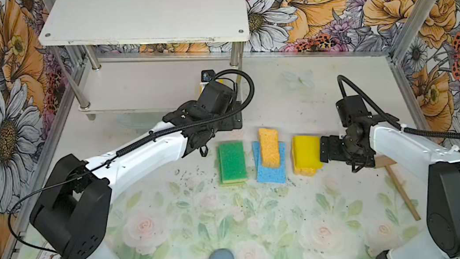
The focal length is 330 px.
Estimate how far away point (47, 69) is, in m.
1.078
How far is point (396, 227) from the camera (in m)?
0.848
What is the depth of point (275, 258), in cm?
80.0
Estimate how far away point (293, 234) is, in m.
0.838
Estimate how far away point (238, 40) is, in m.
0.817
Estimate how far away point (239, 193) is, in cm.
90.5
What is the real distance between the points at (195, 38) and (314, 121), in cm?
50.1
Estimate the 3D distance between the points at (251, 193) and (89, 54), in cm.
65.4
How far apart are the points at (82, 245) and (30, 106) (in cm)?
66.4
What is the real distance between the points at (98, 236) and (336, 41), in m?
1.055
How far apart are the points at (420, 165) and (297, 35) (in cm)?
74.7
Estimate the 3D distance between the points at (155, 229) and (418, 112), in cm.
93.2
